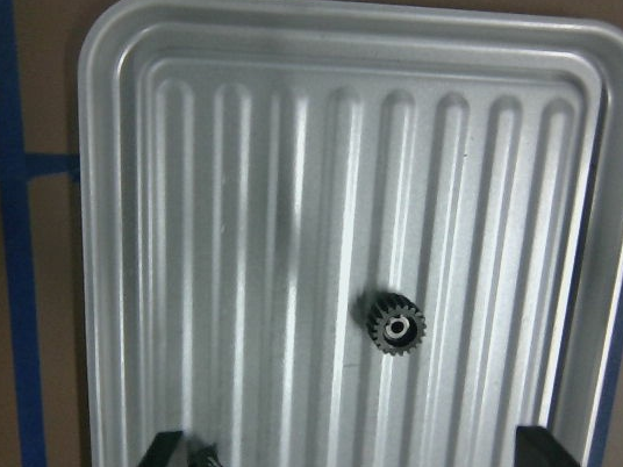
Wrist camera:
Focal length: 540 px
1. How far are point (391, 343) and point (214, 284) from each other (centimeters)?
approx. 7.1 centimeters
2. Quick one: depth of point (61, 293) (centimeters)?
approx. 20.3 centimeters
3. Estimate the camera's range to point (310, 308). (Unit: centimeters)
approx. 21.2 centimeters
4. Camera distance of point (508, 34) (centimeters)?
approx. 19.4 centimeters
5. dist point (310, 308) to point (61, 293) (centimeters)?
approx. 9.5 centimeters
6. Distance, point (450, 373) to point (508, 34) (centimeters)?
approx. 13.2 centimeters
